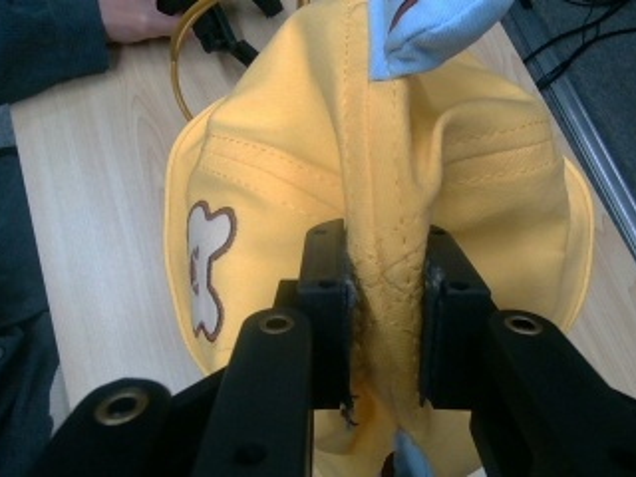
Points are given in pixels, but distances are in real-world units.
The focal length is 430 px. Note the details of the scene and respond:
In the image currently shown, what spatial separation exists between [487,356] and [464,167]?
0.185 feet

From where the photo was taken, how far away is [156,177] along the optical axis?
1.508ft

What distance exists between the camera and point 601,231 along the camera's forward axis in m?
0.492

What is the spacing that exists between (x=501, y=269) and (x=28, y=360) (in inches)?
18.86

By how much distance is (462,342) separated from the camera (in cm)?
7.8

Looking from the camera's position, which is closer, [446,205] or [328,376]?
[328,376]

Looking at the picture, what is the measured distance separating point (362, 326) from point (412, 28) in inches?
2.31

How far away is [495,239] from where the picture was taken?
0.130 meters

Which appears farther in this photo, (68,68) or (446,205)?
(68,68)

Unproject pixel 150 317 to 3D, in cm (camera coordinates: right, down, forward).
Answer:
(-16.1, 7.5, 41.9)

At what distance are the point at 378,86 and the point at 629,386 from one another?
20.20 inches

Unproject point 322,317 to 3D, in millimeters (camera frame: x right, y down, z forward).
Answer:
(1, 14, 78)

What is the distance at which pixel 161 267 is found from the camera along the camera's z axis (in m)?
0.433

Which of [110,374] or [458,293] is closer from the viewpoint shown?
[458,293]

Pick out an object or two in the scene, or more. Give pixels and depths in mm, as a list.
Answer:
- yellow hat (388, 199): 85 mm

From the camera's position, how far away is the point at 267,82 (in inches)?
5.08

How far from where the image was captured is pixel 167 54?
501mm

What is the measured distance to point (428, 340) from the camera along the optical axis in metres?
0.082
